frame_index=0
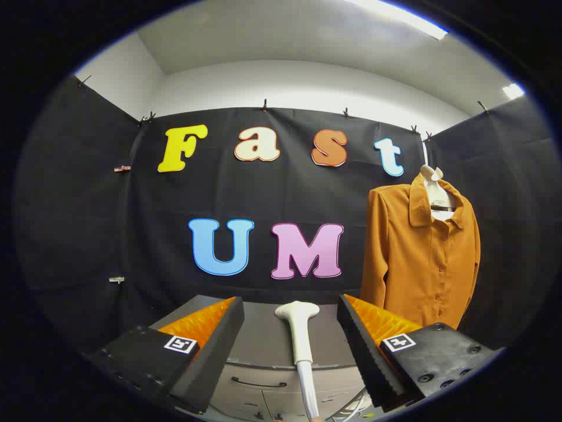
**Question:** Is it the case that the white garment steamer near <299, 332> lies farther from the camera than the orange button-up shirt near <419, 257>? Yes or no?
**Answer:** no

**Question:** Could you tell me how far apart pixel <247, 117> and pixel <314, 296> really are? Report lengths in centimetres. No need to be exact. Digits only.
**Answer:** 124

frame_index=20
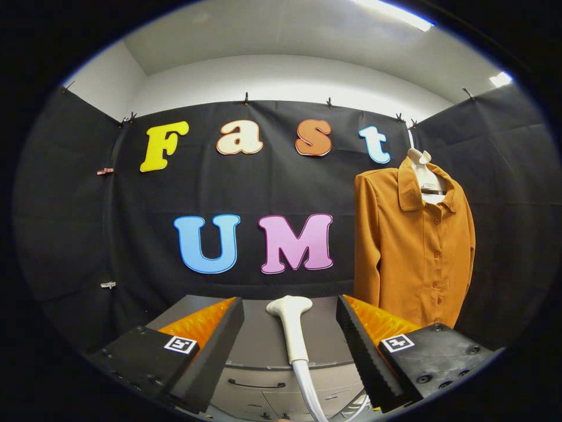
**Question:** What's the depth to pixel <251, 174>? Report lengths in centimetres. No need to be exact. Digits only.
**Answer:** 95

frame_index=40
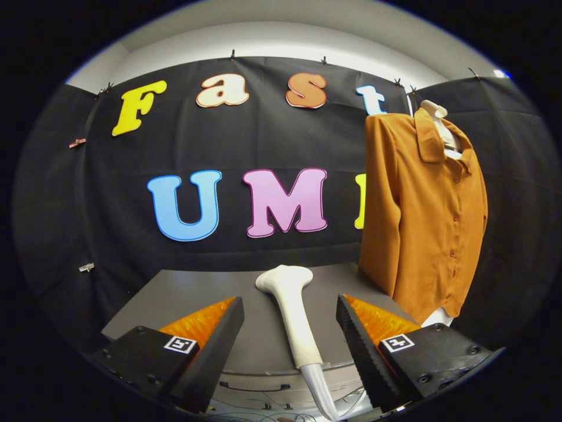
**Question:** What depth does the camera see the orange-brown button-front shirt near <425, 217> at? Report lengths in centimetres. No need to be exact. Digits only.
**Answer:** 32

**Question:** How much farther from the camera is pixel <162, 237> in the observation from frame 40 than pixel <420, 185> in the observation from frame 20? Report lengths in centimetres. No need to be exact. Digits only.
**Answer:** 33

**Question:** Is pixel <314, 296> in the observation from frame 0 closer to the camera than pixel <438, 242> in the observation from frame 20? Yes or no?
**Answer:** no

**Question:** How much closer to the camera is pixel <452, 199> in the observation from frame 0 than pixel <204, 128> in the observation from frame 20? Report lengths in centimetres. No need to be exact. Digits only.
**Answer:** 51

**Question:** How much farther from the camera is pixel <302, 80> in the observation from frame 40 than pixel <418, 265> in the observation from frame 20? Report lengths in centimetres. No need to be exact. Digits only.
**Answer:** 39

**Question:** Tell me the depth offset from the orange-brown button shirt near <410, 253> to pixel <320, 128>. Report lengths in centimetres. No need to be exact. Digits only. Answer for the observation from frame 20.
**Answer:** 64

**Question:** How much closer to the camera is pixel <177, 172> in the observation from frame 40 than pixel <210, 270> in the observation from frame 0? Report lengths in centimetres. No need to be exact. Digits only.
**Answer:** 18

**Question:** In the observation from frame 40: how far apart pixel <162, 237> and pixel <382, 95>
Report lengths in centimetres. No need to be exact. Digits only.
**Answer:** 155

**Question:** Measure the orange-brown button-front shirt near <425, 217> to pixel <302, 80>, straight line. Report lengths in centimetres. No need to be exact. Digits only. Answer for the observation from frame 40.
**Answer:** 94

